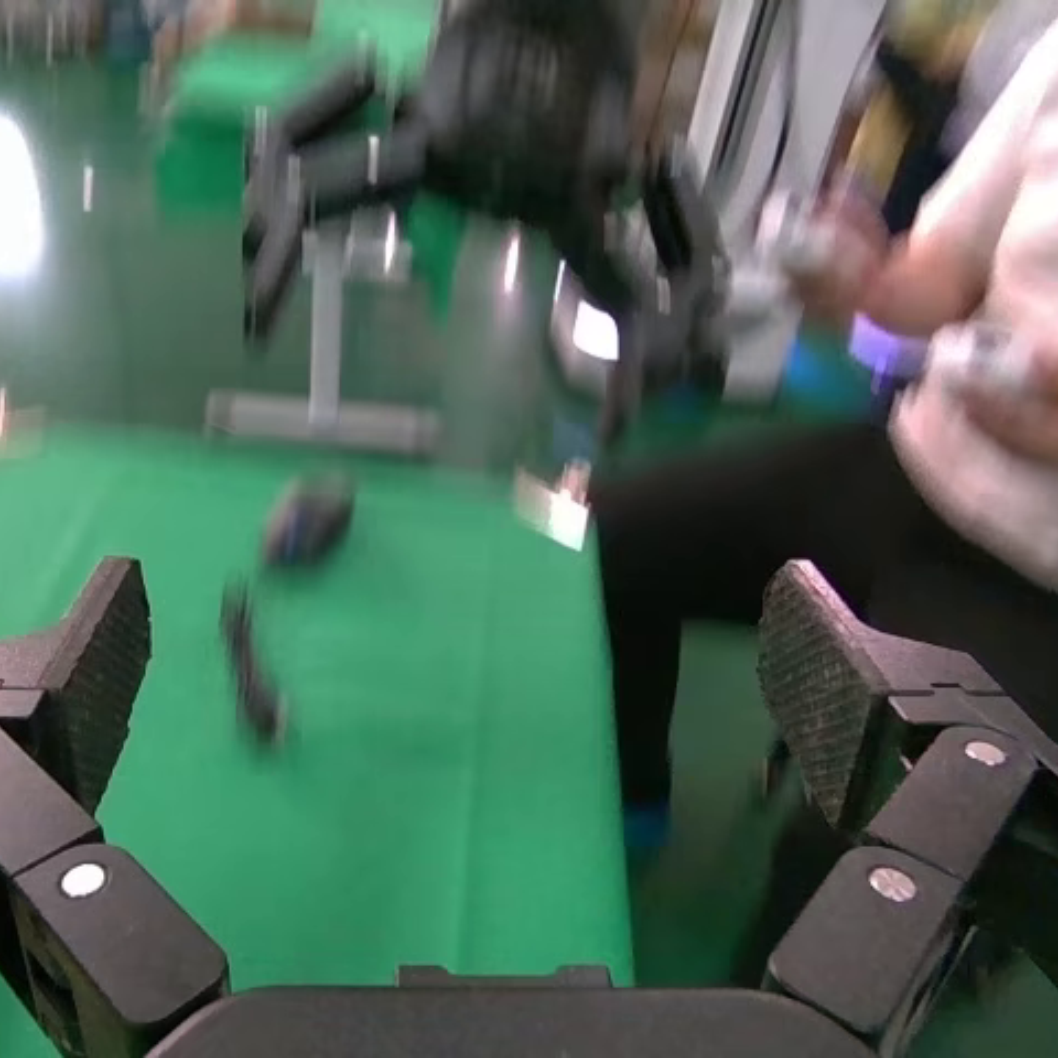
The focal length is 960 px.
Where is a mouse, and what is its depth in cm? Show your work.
Location: (307, 527)
Edges: (267, 521), (349, 521)
Span in pixels = 349 - 267 = 82 px
Actual span: about 6.2 cm
Depth = focal length * actual span / span in pixels = 960 * 6.2 / 82 = 72.6 cm
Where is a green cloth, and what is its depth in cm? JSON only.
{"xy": [371, 849], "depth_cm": 55.0}
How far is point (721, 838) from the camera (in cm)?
124.9
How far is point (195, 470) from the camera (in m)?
0.808
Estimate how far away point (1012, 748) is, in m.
0.105
